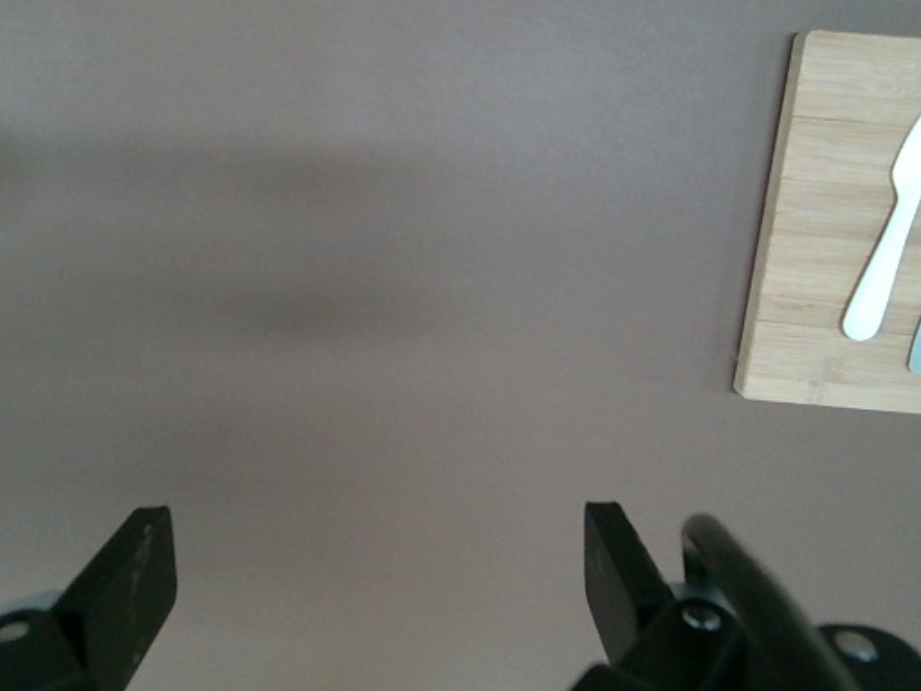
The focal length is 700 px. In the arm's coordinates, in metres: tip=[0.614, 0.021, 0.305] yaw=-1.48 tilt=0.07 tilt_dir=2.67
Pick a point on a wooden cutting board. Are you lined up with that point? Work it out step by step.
Wooden cutting board: at (858, 91)
Going straight down, the gripper lands at: (421, 268)
Offset right in the image ~ 0.271 m
Offset up in the image ~ 0.113 m
Image right, in the arm's axes = (cos(yaw), sin(yaw)) = (cos(-1.48), sin(-1.48)) = (0.091, -0.996)
Image up, in the arm's axes = (-sin(yaw), cos(yaw)) = (0.996, 0.091)
Move = offset right * image right + offset up * image up = 0.271 * (0.091, -0.996) + 0.113 * (0.996, 0.091) = (0.137, -0.260) m
Goal = tip + move = (0.614, 0.021) + (0.137, -0.260) = (0.751, -0.239) m
Distance to move = sqrt(0.137**2 + (-0.260)**2) = 0.294 m
Lined up (within 0.02 m)? 0.294 >= 0.02, so no
